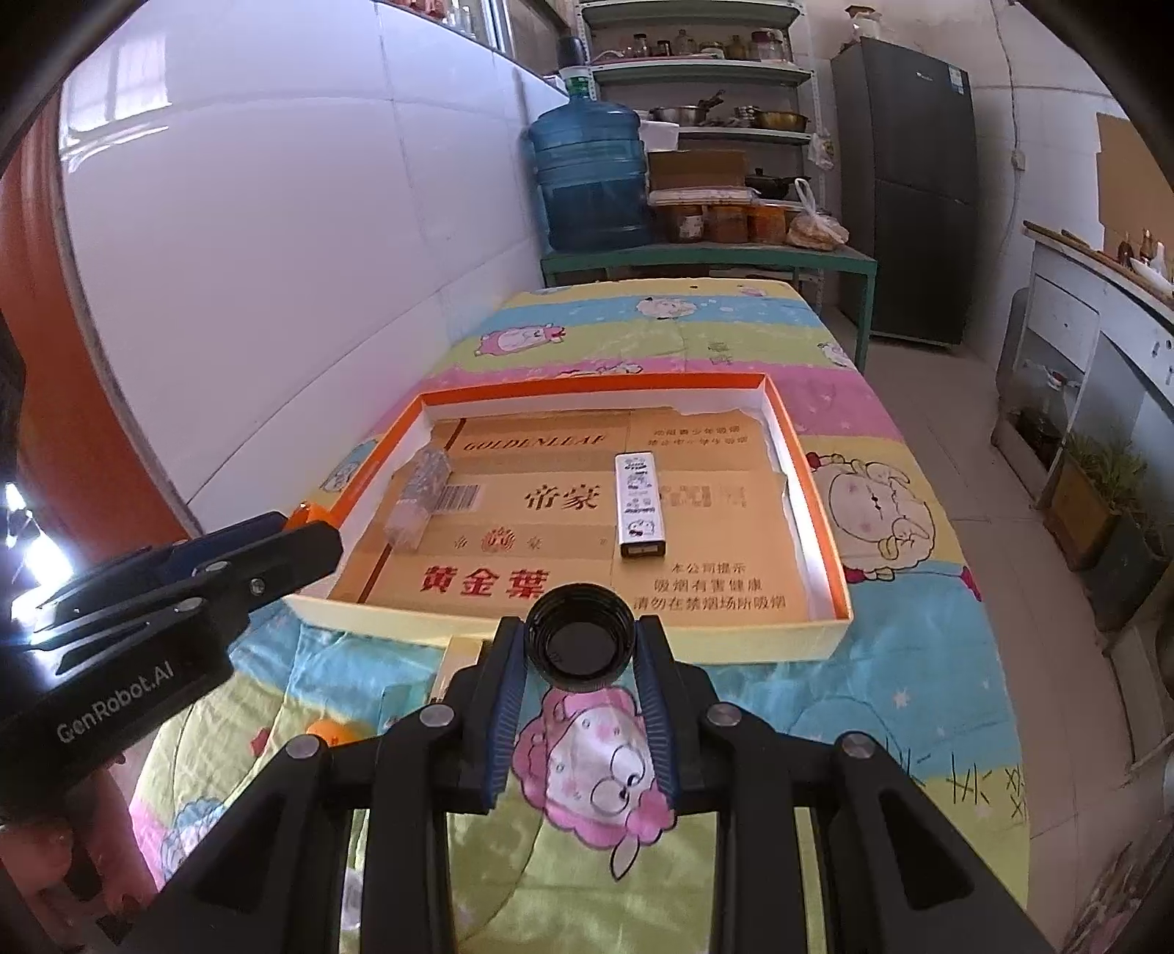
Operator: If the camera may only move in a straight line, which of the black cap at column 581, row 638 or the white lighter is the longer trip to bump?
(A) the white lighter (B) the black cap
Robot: A
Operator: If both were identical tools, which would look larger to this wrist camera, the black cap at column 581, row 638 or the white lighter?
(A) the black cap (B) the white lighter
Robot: A
